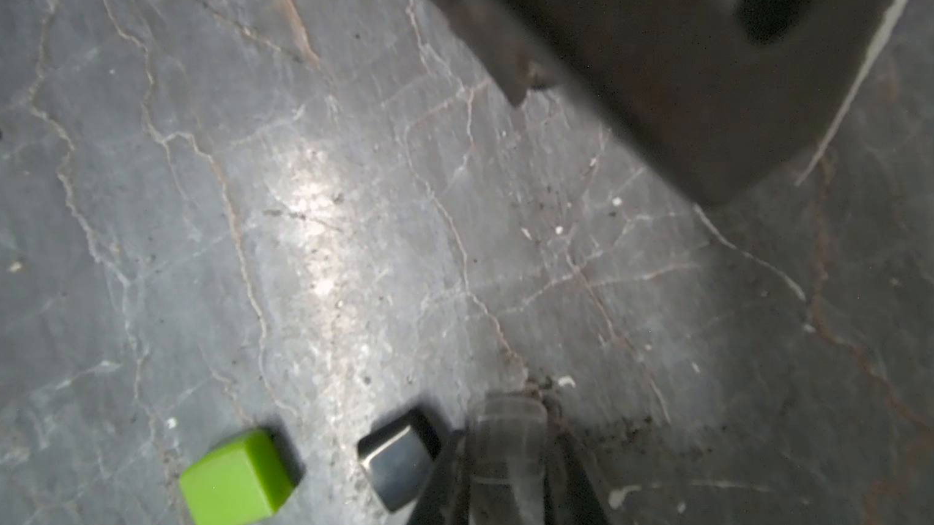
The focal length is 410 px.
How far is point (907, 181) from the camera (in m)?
0.092
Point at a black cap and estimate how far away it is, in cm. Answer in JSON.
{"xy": [398, 461], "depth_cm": 9.4}
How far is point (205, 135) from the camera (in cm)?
9.8
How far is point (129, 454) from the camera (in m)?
0.101
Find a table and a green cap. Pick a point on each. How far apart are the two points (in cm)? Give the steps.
Table: pixel (328, 205), depth ≈ 9.7 cm
Green cap: pixel (233, 483), depth ≈ 9.3 cm
Difference in the image plane ≈ 6.2 cm
Depth difference = 9.7 − 9.3 = 0.4 cm
Total distance = √(difference in the image plane² + depth difference²) = √(6.2² + 0.4²) = 6.2 cm
